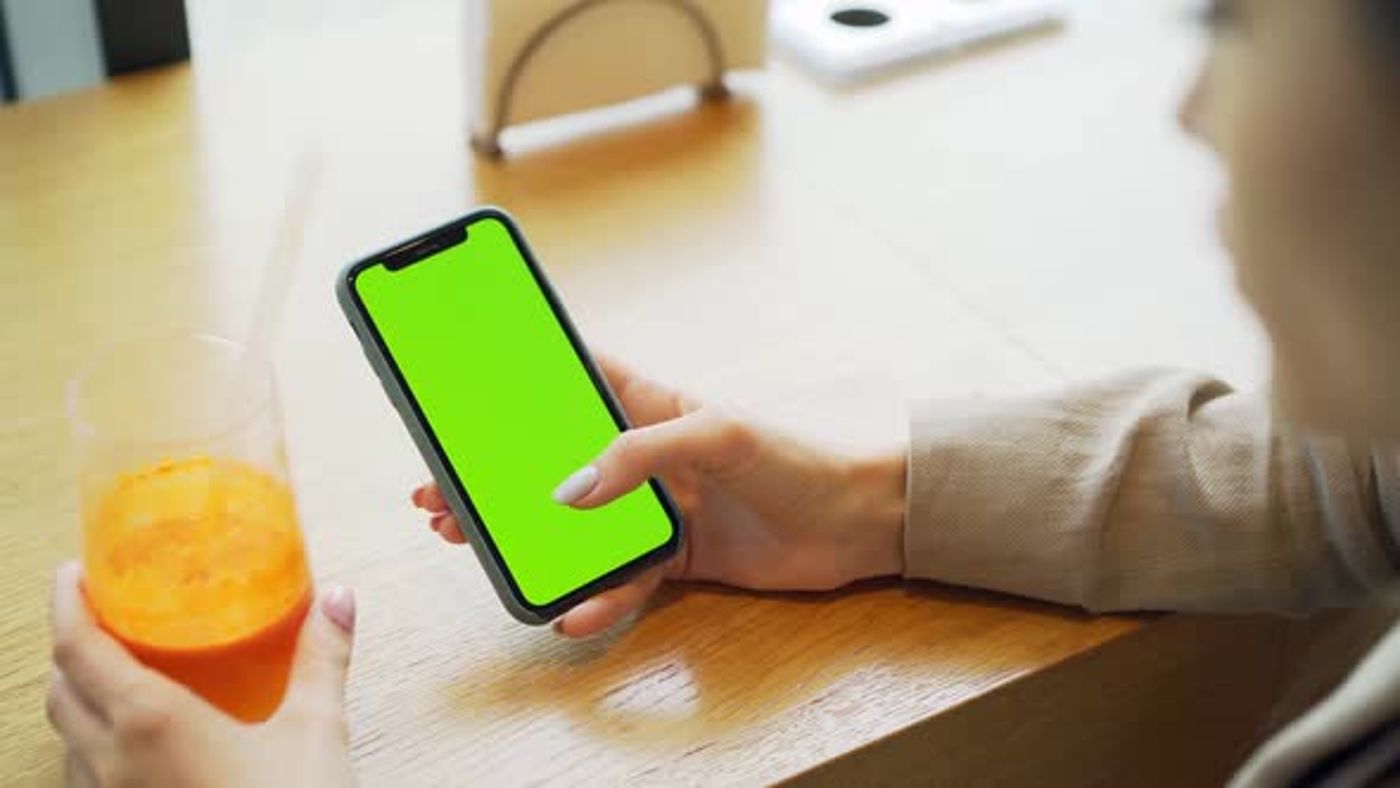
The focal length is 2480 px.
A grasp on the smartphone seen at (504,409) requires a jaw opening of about 7cm.
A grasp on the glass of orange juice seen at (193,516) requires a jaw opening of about 7cm.
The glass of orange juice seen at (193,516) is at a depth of 77cm.
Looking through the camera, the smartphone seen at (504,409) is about 85cm away.
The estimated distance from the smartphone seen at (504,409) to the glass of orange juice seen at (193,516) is 13cm.
